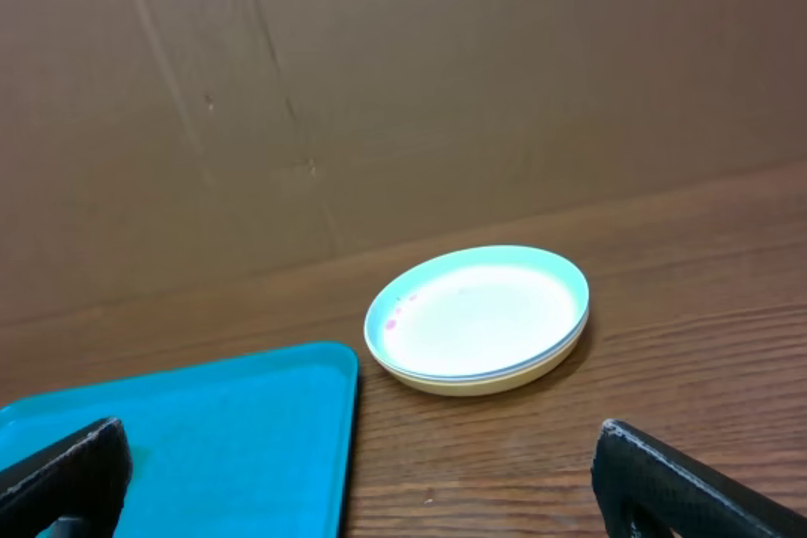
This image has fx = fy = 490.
To bring the tool in line with the blue tray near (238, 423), nudge it left.
For the fingertips to be even with the blue tray, the arm must advance 9.4 inches.
